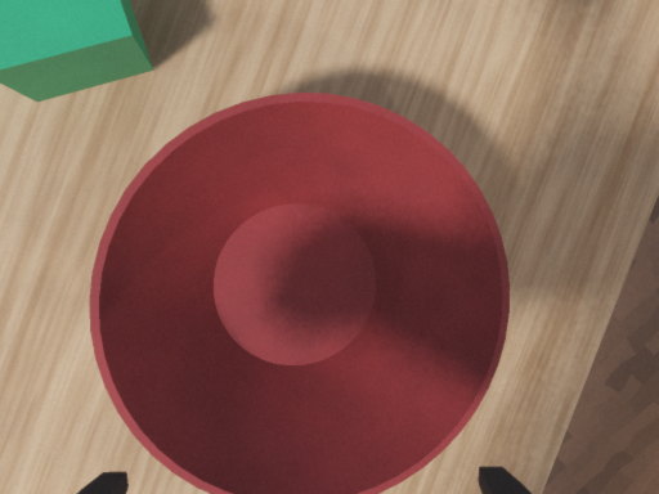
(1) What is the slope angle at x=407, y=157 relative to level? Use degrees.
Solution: 59
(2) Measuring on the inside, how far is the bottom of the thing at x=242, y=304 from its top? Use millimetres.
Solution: 55
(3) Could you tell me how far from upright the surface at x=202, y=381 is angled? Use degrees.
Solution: 34
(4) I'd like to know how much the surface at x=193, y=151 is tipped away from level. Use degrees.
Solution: 61
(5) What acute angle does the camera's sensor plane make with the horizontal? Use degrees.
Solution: 11
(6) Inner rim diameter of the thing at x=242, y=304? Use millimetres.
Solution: 148
